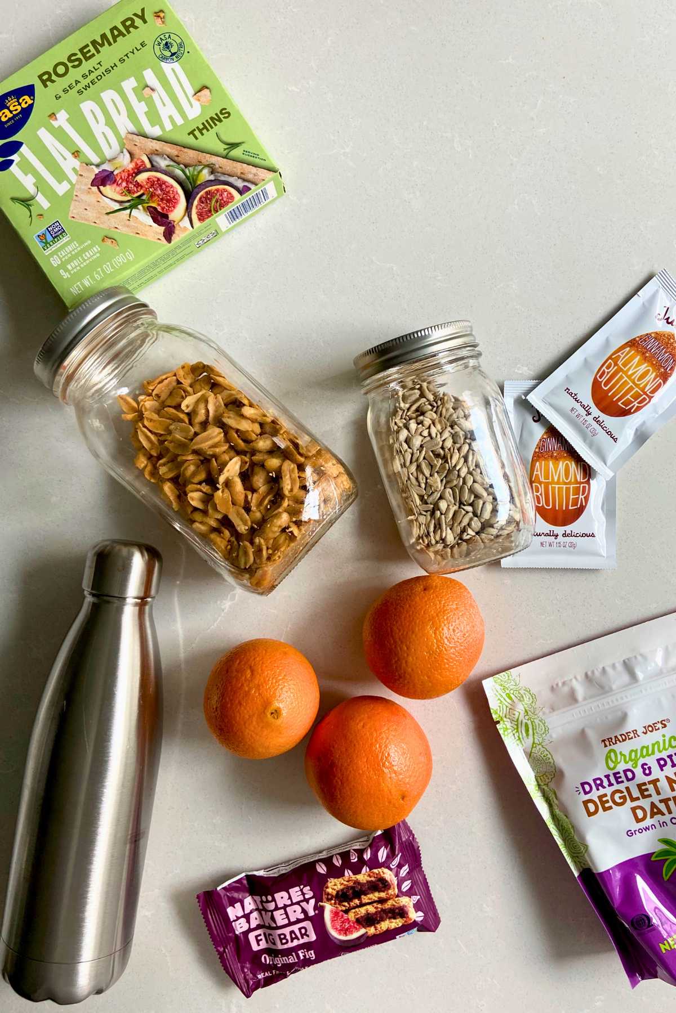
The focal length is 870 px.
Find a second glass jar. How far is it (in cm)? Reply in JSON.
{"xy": [446, 450], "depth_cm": 45.9}
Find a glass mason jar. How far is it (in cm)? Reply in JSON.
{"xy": [196, 439], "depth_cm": 43.1}
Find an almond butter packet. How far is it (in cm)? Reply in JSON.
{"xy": [560, 493], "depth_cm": 50.8}
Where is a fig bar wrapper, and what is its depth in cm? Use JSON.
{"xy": [319, 908], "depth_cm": 50.3}
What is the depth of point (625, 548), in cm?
51.5
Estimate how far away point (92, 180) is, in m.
0.459
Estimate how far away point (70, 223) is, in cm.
45.9
